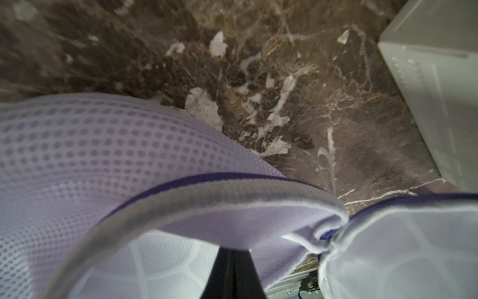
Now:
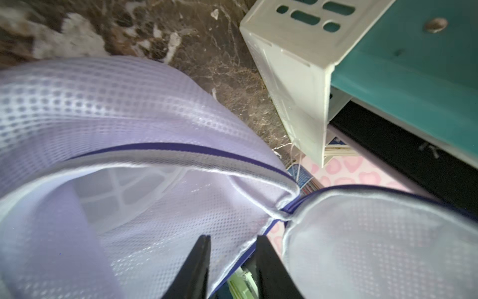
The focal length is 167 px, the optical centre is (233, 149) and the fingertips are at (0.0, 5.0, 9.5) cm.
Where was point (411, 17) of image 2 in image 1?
out of view
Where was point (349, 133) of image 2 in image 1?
out of view
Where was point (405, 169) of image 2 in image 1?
out of view
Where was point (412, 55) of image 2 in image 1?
out of view
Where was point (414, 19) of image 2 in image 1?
out of view
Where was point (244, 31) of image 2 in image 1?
[390, 46]
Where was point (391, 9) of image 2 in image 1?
out of view
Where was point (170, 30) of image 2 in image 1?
[284, 75]
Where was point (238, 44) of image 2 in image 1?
[372, 66]
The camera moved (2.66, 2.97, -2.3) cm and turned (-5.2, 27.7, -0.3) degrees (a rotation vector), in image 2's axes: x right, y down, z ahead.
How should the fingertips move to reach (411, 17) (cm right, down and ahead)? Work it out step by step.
Match in image 1: out of view, so can't triangulate
Estimated depth: about 9.1 cm
Right of the camera: about 9.8 cm
Down from the camera: about -6.7 cm
From the fingertips = (right, down, depth) - fingertips = (9.8, -6.7, 9.1) - (0.0, 5.0, 9.5) = (9.8, -11.7, -0.4) cm
Is that point where the fingertips would close? no
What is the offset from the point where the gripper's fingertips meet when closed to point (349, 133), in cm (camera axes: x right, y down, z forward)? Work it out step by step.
Match in image 1: out of view, so can't triangulate
Estimated depth: about 16.9 cm
Right of the camera = (x - centre x) * depth / focal length = (349 - 233) * 16.9 / 167 = 11.7 cm
Down from the camera = (y - centre y) * depth / focal length = (133 - 149) * 16.9 / 167 = -1.6 cm
From the fingertips = (right, down, depth) - fingertips = (11.7, -1.6, 16.9) - (0.0, 5.0, 9.5) = (11.7, -6.6, 7.4) cm
Is that point where the fingertips would close? no
